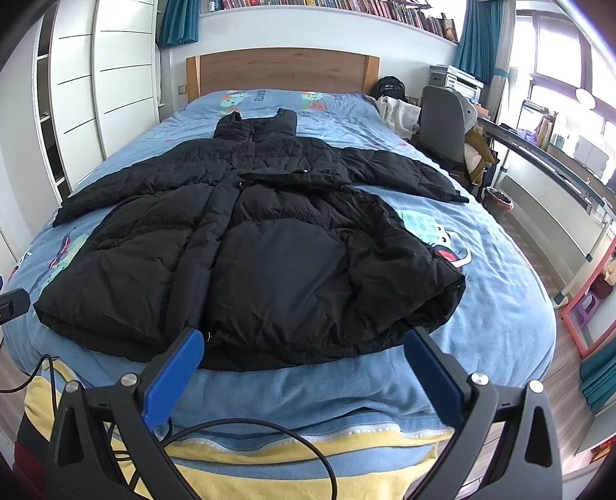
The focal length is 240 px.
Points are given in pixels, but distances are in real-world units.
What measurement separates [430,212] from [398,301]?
1.168ft

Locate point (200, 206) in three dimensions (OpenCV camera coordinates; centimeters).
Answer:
(-17.7, -7.4, 36.1)

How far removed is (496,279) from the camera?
0.35 metres

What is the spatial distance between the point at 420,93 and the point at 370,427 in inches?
92.81

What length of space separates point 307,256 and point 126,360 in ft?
0.95

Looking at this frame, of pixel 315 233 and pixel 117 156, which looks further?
pixel 117 156

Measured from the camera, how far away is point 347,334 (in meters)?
0.23

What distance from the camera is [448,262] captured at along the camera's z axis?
229 millimetres

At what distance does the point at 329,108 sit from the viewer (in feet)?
4.50

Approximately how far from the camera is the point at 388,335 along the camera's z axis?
0.802 feet

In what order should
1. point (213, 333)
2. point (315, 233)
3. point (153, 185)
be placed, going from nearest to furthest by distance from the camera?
point (213, 333) < point (315, 233) < point (153, 185)

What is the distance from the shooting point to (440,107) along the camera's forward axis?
1127 mm

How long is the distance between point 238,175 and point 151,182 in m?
0.22

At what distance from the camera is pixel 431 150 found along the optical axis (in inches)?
52.98

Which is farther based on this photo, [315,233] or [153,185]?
[153,185]

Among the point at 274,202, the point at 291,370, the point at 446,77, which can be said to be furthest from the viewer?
the point at 446,77

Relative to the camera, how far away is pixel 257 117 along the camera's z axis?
117.2 cm

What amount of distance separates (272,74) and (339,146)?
4.383 feet

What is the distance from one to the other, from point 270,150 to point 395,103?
4.525 feet

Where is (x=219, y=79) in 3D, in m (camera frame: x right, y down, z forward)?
(-0.731, -1.438, 1.520)

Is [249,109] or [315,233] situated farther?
[249,109]

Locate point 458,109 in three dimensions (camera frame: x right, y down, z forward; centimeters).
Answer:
(86.8, -81.7, 99.4)

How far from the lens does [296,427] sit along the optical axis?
0.729ft
